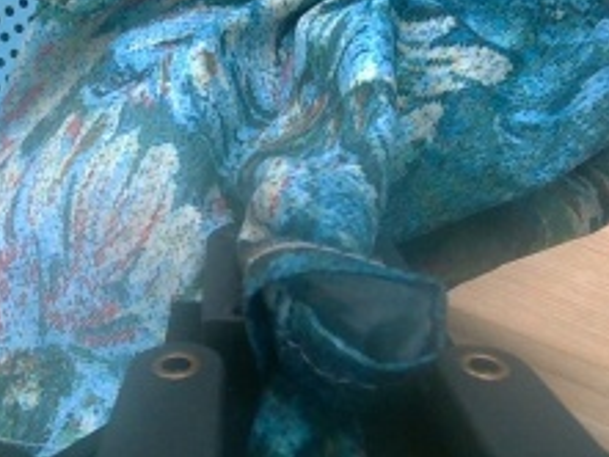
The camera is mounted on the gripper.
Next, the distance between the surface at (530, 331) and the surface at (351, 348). about 19.2 centimetres
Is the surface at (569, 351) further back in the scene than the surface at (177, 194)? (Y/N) Y
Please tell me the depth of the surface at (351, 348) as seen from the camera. about 7.5 centimetres
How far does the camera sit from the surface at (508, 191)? about 10.7 centimetres
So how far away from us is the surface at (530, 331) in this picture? about 24.6 centimetres
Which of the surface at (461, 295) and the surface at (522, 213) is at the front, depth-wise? the surface at (522, 213)
